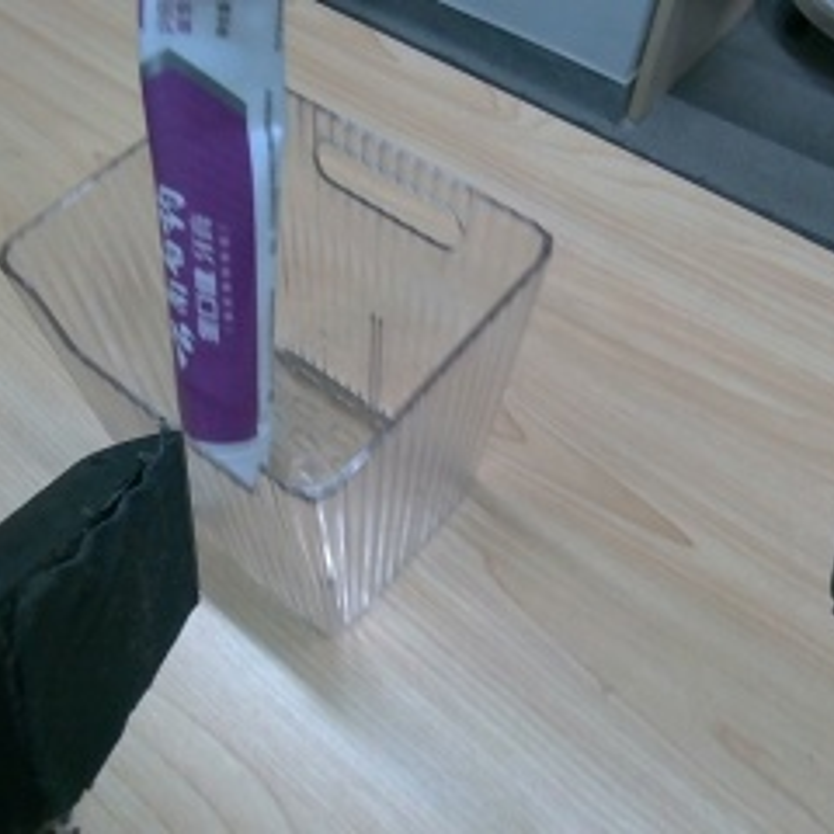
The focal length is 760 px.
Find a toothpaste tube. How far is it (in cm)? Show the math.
Location: (213, 88)
Endpoints: (161, 243), (276, 243)
Apparent size = 276 − 161 = 115 px
True size ≈ 3.2 cm
Depth = focal length × true size / apparent size = 760 × 3.2 / 115 = 21.1 cm
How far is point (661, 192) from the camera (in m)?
0.383
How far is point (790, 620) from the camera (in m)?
0.257
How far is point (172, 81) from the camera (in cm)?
18.9
